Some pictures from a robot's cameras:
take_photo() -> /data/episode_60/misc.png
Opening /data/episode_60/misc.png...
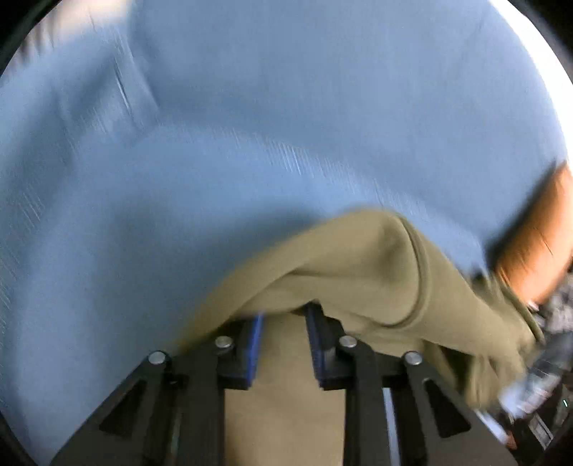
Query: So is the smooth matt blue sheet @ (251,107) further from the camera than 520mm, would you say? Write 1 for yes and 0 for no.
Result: 0
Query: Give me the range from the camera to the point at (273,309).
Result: 97mm
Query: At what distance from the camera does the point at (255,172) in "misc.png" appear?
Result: 281mm
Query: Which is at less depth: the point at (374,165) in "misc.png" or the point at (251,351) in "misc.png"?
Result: The point at (251,351) in "misc.png"
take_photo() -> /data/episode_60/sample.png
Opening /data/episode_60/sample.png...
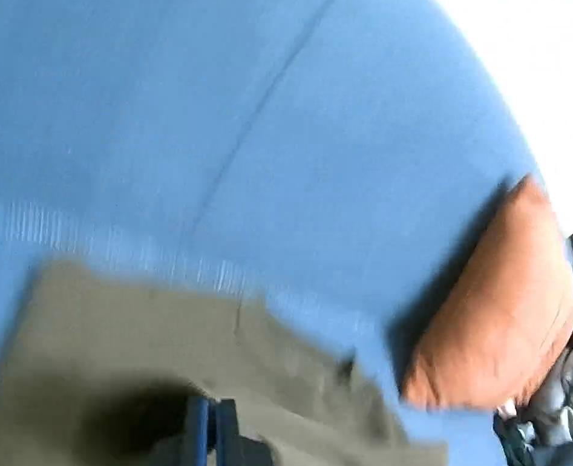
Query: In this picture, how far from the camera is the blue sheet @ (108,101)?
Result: 323mm
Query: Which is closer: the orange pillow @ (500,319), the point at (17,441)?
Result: The point at (17,441)
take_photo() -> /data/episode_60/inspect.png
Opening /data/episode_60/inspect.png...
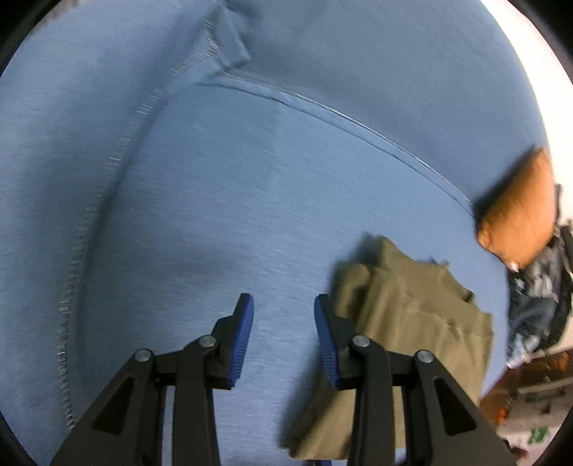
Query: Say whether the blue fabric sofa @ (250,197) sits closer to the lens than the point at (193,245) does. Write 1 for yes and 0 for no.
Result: 0
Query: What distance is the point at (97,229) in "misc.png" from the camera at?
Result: 182mm
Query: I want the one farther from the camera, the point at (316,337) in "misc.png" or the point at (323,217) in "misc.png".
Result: The point at (323,217) in "misc.png"
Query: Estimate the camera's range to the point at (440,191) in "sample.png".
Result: 532mm
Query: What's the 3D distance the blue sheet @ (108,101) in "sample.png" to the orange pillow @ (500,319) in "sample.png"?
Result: 623mm
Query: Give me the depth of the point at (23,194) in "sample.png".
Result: 315mm
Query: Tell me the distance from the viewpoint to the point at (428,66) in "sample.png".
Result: 402mm
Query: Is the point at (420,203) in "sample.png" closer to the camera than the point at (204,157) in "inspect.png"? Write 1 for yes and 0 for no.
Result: 0
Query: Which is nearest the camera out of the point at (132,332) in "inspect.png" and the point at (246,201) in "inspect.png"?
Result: The point at (132,332) in "inspect.png"
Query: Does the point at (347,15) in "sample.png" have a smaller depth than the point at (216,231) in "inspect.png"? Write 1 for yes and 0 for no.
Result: 0
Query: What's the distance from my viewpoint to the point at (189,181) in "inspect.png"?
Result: 222mm
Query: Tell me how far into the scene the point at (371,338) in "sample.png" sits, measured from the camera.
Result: 602mm
